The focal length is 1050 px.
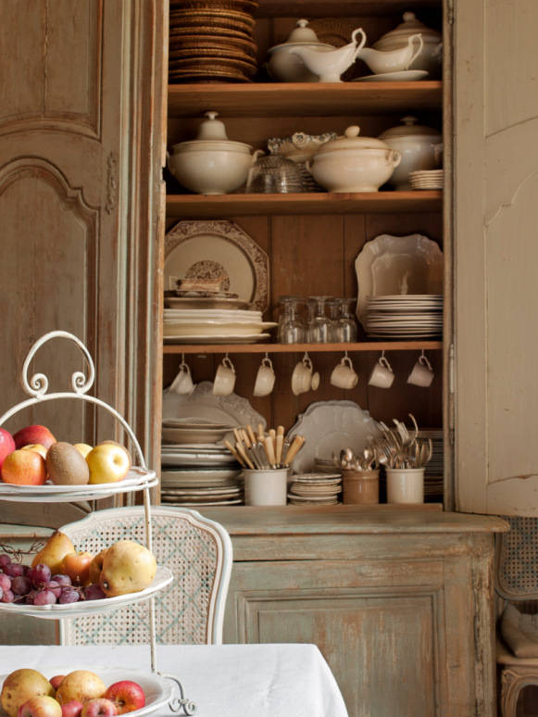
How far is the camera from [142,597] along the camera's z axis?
4.55 ft

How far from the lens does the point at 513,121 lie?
2698mm

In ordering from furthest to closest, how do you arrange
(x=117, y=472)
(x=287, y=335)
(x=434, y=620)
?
(x=287, y=335) → (x=434, y=620) → (x=117, y=472)

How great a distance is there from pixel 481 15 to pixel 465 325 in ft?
2.69

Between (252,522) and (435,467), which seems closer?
(252,522)

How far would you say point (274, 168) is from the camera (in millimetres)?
3109

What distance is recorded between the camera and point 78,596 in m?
1.39

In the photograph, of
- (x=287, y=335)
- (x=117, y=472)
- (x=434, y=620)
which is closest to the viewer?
(x=117, y=472)

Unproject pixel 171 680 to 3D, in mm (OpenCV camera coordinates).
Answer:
(-130, 433, 1412)

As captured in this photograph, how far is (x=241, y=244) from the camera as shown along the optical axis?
10.8 ft

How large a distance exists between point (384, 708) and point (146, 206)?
1.38 meters

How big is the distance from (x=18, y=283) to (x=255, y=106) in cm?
97

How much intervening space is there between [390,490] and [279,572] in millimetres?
509

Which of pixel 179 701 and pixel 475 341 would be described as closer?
pixel 179 701

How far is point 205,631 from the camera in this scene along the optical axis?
217 centimetres

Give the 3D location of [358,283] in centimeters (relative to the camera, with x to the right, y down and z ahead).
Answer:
(28, -23, 326)

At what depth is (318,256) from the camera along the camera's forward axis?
130 inches

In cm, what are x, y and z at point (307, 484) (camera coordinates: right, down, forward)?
(11, 36, 297)

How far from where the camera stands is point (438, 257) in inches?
127

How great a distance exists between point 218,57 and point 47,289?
877mm

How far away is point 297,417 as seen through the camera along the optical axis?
10.8 ft

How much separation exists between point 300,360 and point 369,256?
1.29 ft
